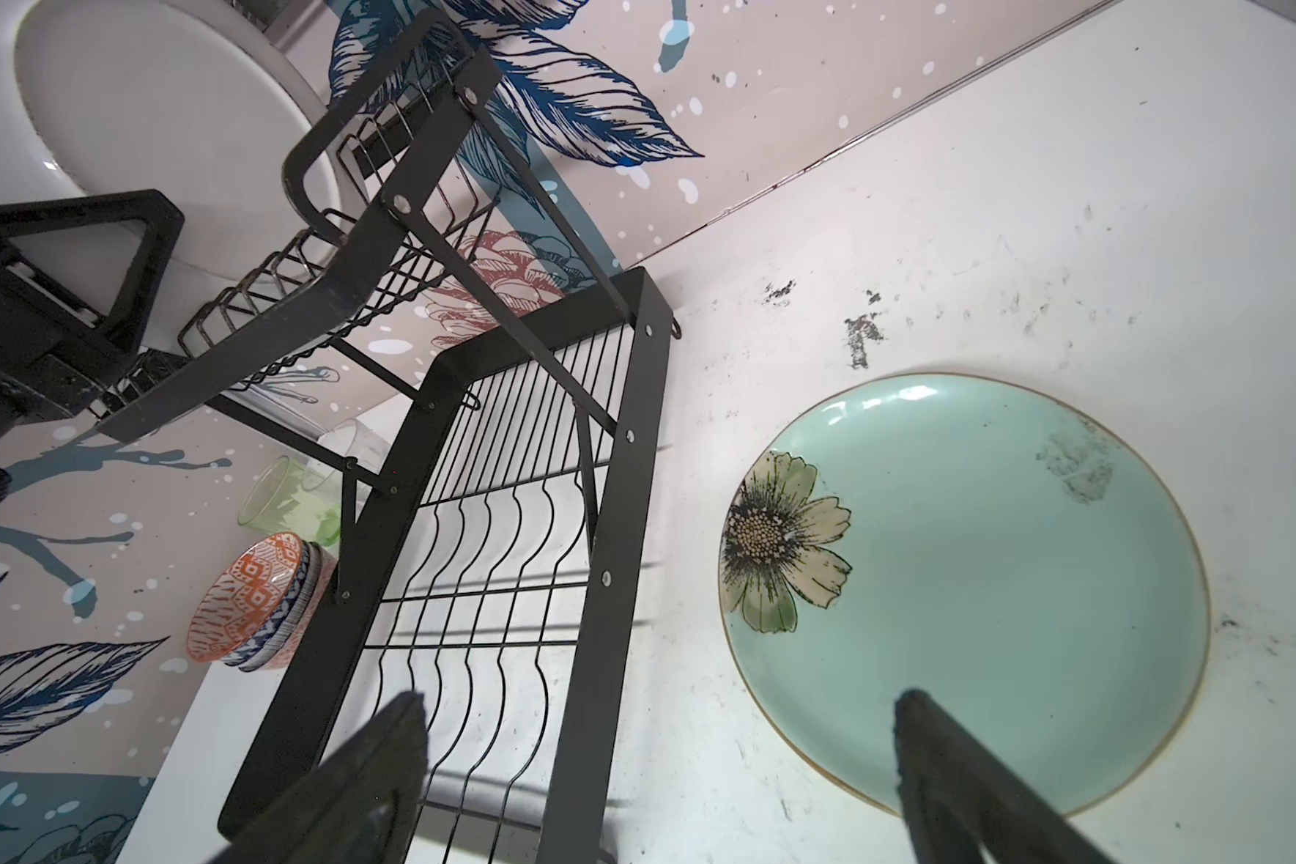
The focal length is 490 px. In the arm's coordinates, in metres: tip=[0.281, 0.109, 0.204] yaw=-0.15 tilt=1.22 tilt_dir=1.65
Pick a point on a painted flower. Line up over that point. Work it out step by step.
Painted flower: pixel (777, 533)
Spot straight below the gripper: (862, 791)
Error right in the picture ≈ -0.020 m
Error up in the picture ≈ 0.120 m
Picture right, in the arm's axes = (cos(yaw), sin(yaw)) = (cos(-0.15), sin(-0.15)) = (0.989, -0.149)
Picture up, in the arm's axes = (-sin(yaw), cos(yaw)) = (0.149, 0.989)
Move = error right * picture right + error up * picture up = -0.020 * (0.989, -0.149) + 0.120 * (0.149, 0.989) = (-0.002, 0.122) m
Goal = tip + move = (0.281, 0.109) + (-0.002, 0.122) = (0.279, 0.231) m
Length of the move = sqrt((-0.002)^2 + 0.122^2) = 0.122 m
Lined up before moving (within 0.02 m)? 0.122 >= 0.02, so no
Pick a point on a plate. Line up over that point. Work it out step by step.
Plate: pixel (958, 547)
Spot straight below the gripper: (862, 791)
Error right in the picture ≈ 0.066 m
Error up in the picture ≈ 0.091 m
Picture right, in the arm's axes = (cos(yaw), sin(yaw)) = (cos(-0.15), sin(-0.15)) = (0.989, -0.149)
Picture up, in the arm's axes = (-sin(yaw), cos(yaw)) = (0.149, 0.989)
Move = error right * picture right + error up * picture up = 0.066 * (0.989, -0.149) + 0.091 * (0.149, 0.989) = (0.079, 0.080) m
Goal = tip + move = (0.281, 0.109) + (0.079, 0.080) = (0.360, 0.189) m
Length of the move = sqrt(0.079^2 + 0.080^2) = 0.112 m
Lined up before moving (within 0.02 m)? 0.112 >= 0.02, so no
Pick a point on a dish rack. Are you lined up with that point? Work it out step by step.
Dish rack: pixel (480, 609)
Spot straight below the gripper: (862, 791)
Error right in the picture ≈ -0.269 m
Error up in the picture ≈ 0.129 m
Picture right, in the arm's axes = (cos(yaw), sin(yaw)) = (cos(-0.15), sin(-0.15)) = (0.989, -0.149)
Picture up, in the arm's axes = (-sin(yaw), cos(yaw)) = (0.149, 0.989)
Move = error right * picture right + error up * picture up = -0.269 * (0.989, -0.149) + 0.129 * (0.149, 0.989) = (-0.247, 0.168) m
Goal = tip + move = (0.281, 0.109) + (-0.247, 0.168) = (0.034, 0.277) m
Length of the move = sqrt((-0.247)^2 + 0.168^2) = 0.299 m
Lined up (within 0.02 m)? 0.299 >= 0.02, so no
